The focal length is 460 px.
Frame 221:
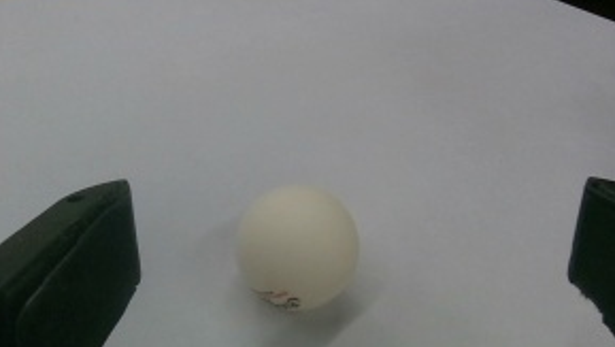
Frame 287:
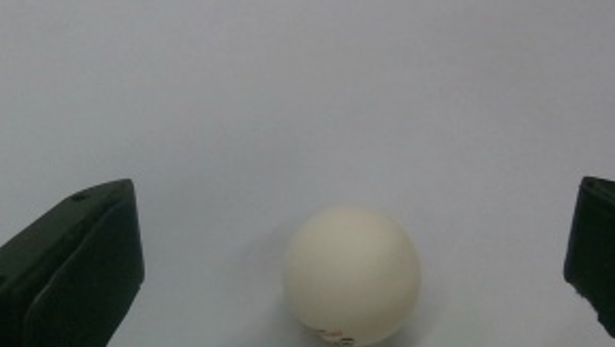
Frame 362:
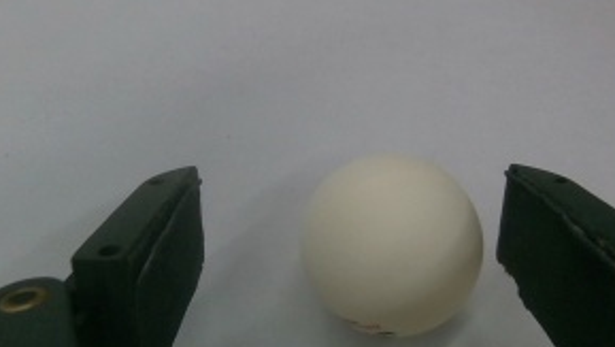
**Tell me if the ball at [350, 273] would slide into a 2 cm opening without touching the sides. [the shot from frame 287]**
No.

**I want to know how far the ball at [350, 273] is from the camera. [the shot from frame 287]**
The ball at [350, 273] appears at a camera distance of 11.9 cm.

